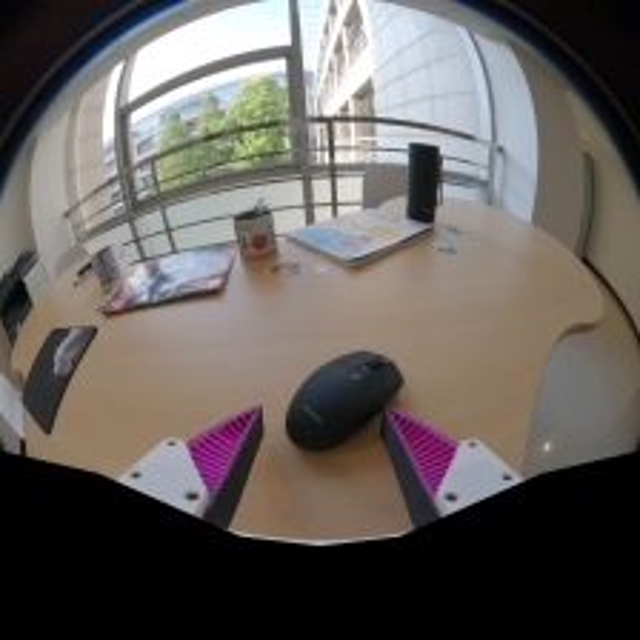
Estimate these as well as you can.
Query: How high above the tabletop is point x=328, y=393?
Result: 4.0 cm.
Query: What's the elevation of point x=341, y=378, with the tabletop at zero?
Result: 4.0 cm.
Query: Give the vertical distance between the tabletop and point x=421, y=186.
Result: 9.3 cm.
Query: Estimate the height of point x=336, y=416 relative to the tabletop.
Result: 3.4 cm.
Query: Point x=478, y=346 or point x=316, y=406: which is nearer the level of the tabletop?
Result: Point x=478, y=346.
